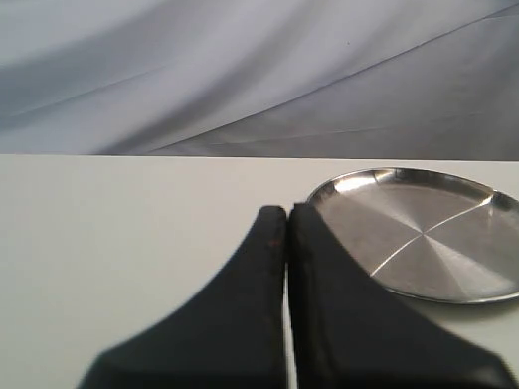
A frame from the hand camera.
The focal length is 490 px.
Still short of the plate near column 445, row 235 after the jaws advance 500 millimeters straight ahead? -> No.
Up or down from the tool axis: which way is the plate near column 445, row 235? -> Down.
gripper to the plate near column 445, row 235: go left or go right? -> right
